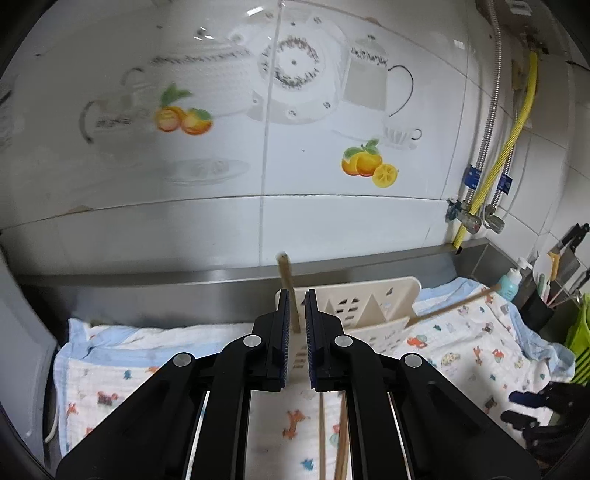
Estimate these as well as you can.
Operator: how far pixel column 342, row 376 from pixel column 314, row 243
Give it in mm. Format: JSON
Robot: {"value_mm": 277}
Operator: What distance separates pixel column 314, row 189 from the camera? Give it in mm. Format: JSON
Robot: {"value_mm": 293}
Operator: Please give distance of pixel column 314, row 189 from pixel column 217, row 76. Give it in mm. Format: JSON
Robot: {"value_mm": 186}
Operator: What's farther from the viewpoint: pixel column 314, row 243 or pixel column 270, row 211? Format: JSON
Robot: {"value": "pixel column 314, row 243"}
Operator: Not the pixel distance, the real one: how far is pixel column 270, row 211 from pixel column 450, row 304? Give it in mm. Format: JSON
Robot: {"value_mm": 471}
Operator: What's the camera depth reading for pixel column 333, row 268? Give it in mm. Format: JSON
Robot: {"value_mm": 352}
